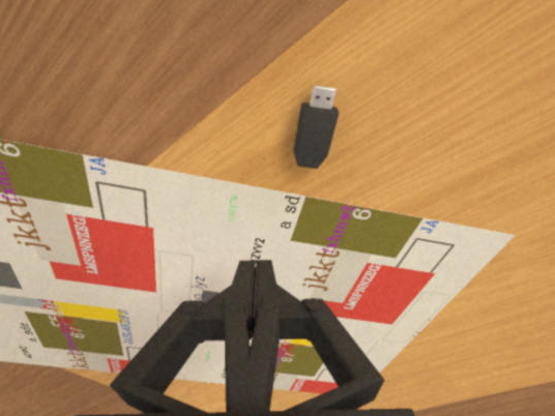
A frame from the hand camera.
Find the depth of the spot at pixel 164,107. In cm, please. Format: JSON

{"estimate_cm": 10.8}

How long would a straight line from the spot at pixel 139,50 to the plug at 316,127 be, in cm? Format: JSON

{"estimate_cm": 6.4}

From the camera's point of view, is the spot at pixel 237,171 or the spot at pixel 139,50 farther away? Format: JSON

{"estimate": "spot at pixel 237,171"}

